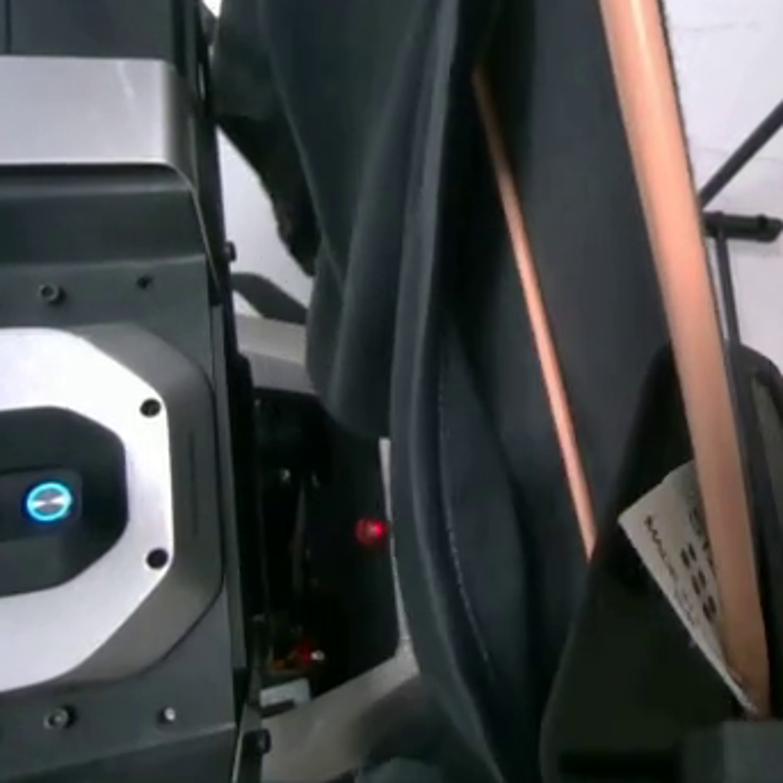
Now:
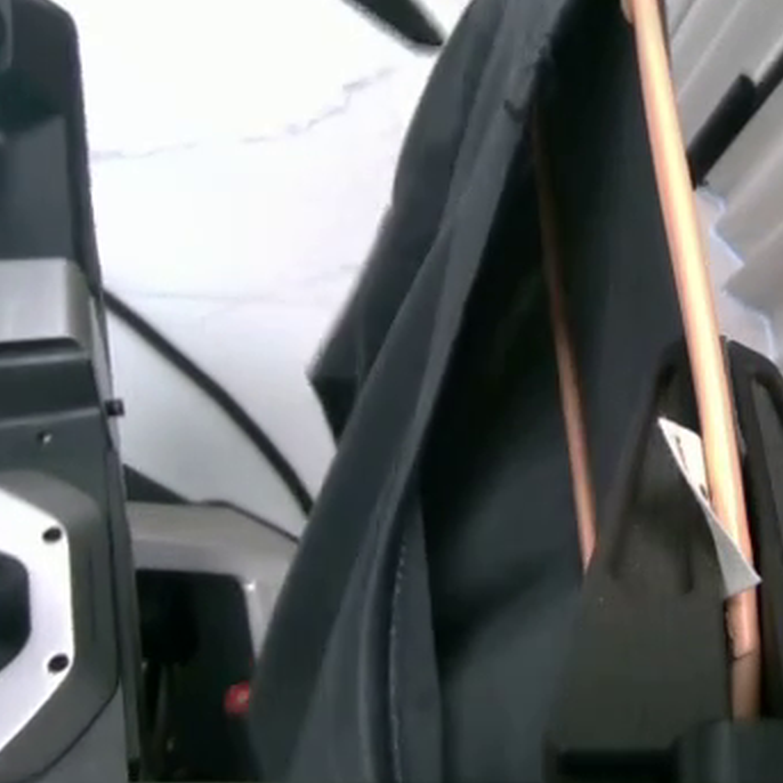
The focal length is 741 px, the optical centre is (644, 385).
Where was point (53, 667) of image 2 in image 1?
[152, 562]
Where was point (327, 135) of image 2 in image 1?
out of view
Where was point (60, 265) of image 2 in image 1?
[158, 70]
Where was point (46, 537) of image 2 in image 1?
[144, 410]
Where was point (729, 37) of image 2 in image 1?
out of view
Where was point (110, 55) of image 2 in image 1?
out of view
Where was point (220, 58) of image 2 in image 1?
out of view
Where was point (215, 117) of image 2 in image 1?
out of view
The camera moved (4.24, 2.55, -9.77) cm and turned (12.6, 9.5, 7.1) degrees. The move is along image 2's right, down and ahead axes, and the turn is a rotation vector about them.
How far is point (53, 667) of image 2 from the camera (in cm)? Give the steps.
Match in image 1: (152, 562)
Lens distortion: too large to triangulate
Estimated depth ≈ 32.5 cm
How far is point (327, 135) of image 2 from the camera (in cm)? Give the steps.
Match in image 1: out of view, so can't triangulate
Estimated depth ≈ 144.5 cm
